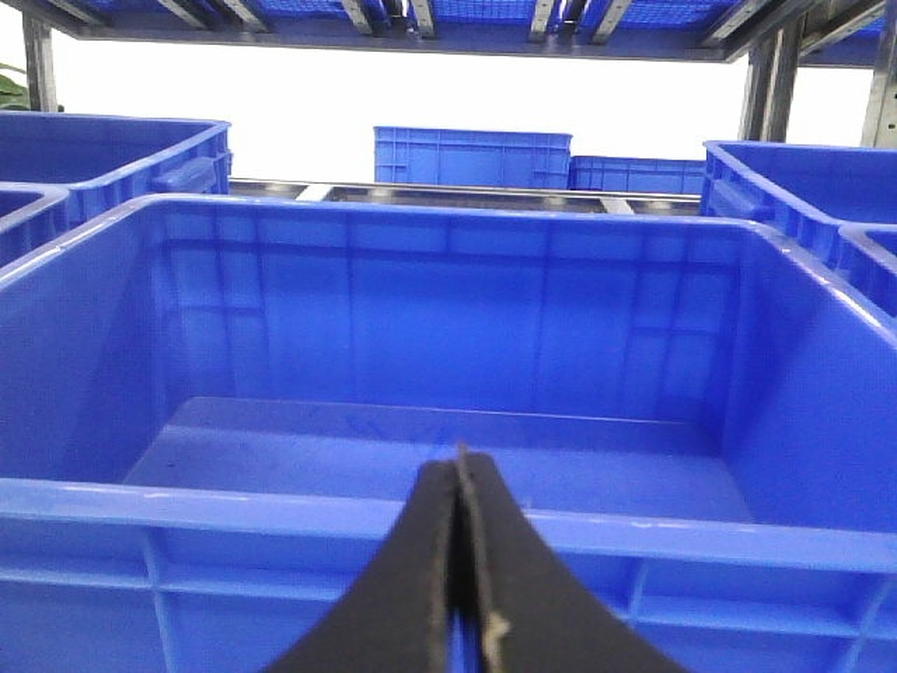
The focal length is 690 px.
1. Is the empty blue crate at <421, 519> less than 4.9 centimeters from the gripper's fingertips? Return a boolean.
true
